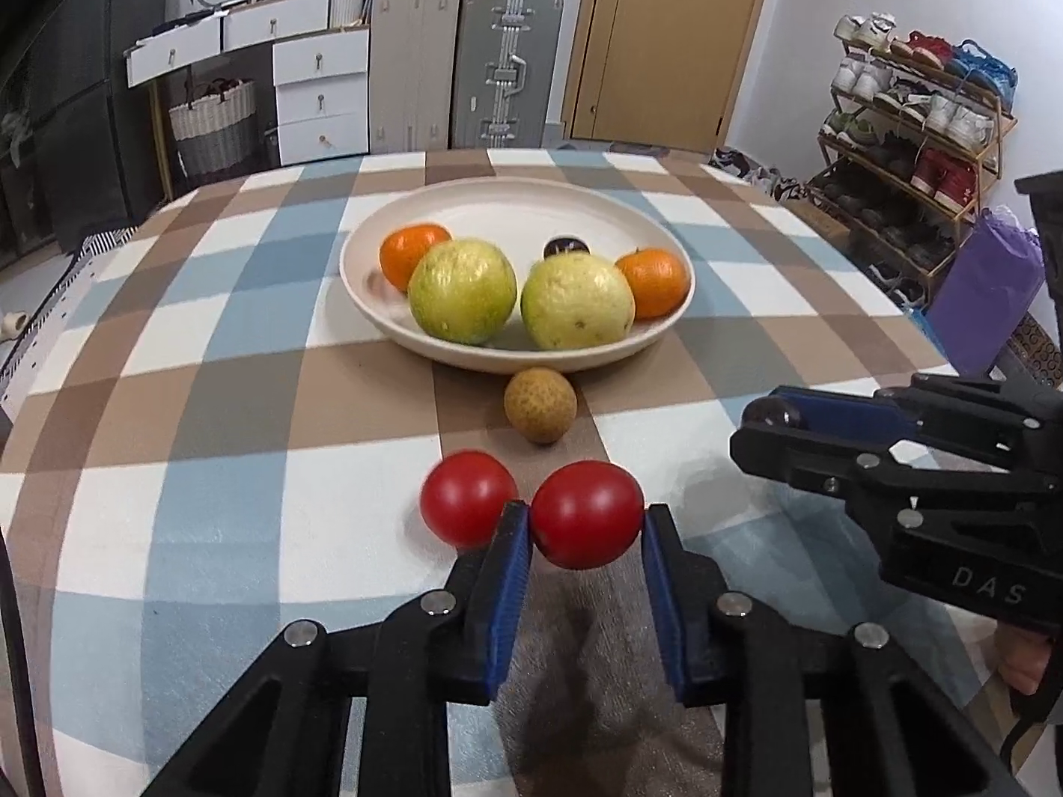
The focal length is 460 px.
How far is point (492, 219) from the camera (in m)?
0.30
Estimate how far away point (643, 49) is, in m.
1.69
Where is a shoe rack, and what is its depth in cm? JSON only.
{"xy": [914, 145], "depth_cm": 107.8}
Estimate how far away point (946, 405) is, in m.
0.14
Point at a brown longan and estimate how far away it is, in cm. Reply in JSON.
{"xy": [541, 405], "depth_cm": 16.9}
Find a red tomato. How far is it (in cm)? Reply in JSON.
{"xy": [586, 515], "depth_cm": 11.0}
